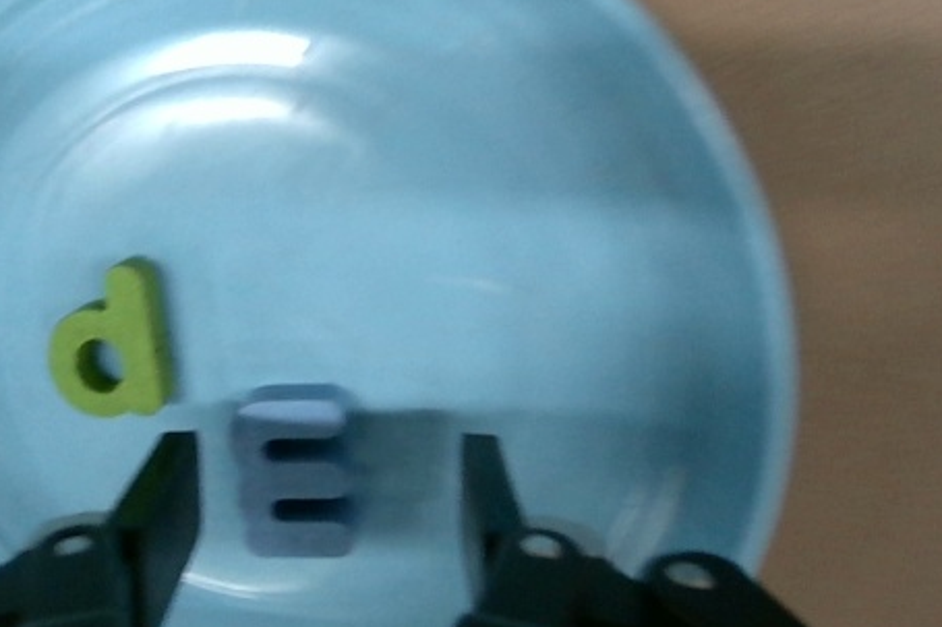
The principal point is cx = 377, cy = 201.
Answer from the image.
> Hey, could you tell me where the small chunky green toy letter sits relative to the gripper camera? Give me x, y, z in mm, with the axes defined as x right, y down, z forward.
[-51, 25, 163]
